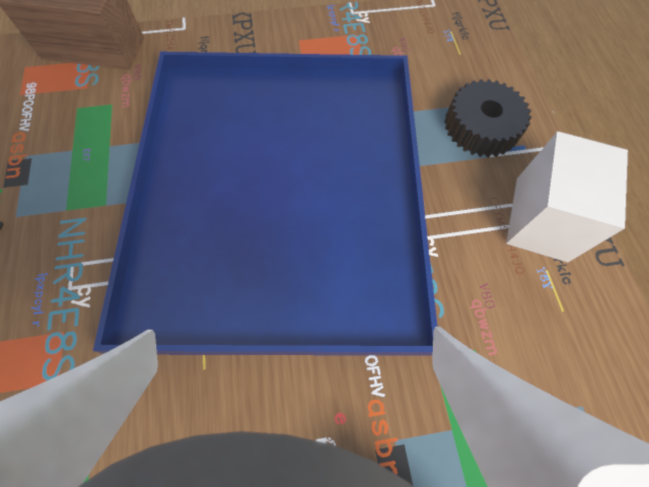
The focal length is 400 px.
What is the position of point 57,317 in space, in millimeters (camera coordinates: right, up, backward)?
(-154, -43, -229)

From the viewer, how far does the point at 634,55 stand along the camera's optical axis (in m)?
1.42

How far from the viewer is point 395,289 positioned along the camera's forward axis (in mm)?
236

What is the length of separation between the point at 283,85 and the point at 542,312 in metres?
0.23

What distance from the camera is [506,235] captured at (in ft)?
0.84

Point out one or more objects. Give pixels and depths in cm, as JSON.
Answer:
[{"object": "tray", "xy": [275, 211], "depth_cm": 25.5}, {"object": "gear", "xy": [484, 128], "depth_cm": 26.6}, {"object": "block", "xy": [569, 198], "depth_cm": 20.9}]

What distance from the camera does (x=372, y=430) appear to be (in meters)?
0.21

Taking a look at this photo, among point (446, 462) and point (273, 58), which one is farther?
point (273, 58)

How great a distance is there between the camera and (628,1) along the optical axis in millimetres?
1528

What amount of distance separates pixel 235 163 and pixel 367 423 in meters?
0.18

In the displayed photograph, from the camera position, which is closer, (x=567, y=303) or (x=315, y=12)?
(x=567, y=303)

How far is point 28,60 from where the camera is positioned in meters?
0.31

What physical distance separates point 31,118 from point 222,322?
0.21 m

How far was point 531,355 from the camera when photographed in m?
0.23

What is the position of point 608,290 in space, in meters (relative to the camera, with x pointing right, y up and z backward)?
(0.174, -0.029, -0.242)

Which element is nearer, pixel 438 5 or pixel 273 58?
pixel 273 58

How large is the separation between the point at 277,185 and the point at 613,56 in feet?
5.52

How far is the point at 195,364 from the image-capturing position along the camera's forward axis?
0.723 feet
